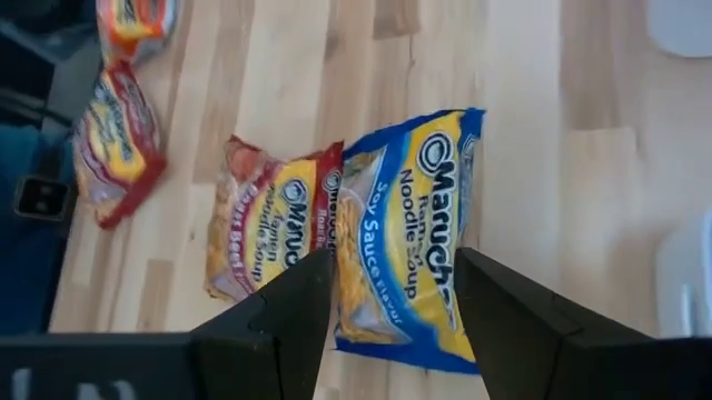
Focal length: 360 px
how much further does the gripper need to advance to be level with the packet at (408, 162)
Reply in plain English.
The packet at (408, 162) lies ahead of the gripper tips, along the gripper axis, by 98 mm.
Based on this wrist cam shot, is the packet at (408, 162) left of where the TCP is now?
no
